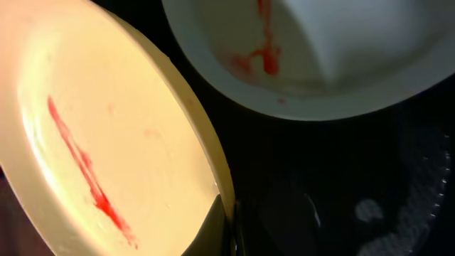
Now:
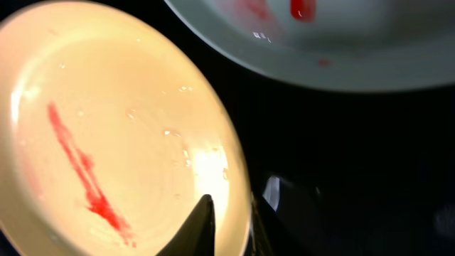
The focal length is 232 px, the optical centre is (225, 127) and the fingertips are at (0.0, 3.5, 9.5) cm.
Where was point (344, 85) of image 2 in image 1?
[295, 116]
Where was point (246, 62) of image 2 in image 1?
[233, 98]
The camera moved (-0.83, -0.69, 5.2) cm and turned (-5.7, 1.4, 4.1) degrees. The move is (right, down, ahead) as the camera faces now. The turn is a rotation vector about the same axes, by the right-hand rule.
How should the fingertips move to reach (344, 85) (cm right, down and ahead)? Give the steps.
Match in image 1: (295, 116)
Lens distortion: small
With the camera's turn undone = (295, 116) rotated by (5.7, -1.4, -4.1) degrees = (288, 88)
Disparity in x = 288 - 344 = -56 px
Pixels from centre = 288 - 225 = 63 px
Depth = (focal length * move right - pixels from centre * move ahead) / disparity = (232 * (-0.83) - 63 * 5.2) / (-56) = (-192.56 - 327.6) / (-56) = -520.16 / (-56) = 9.3 cm
Right of the camera = (x - centre x) * depth / focal length = (344 - 225) * 9.3 / 232 = 4.8 cm
Down from the camera = (y - centre y) * depth / focal length = (85 - 127) * 9.3 / 232 = -1.7 cm
Offset = (right, down, depth) - fingertips = (4.8, -1.7, 9.3) - (0.0, 3.5, 9.5) = (4.8, -5.2, -0.2) cm
Between the fingers? no
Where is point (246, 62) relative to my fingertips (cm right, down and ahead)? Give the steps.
Match in image 1: (233, 98)
Lens distortion: small
With the camera's turn undone = (233, 98) rotated by (5.7, -1.4, -4.1) degrees = (224, 74)
Disparity in x = 224 - 246 = -22 px
Pixels from centre = 224 - 225 = -1 px
Depth = (focal length * move right - pixels from centre * move ahead) / disparity = (232 * (-0.83) - (-1) * 5.2) / (-22) = (-192.56 - (-5.2)) / (-22) = -187.36 / (-22) = 8.5 cm
Right of the camera = (x - centre x) * depth / focal length = (246 - 225) * 8.5 / 232 = 0.8 cm
Down from the camera = (y - centre y) * depth / focal length = (62 - 127) * 8.5 / 232 = -2.4 cm
Offset = (right, down, depth) - fingertips = (0.8, -2.4, 8.5) - (0.0, 3.5, 9.5) = (0.8, -5.9, -1.0) cm
Between the fingers? no
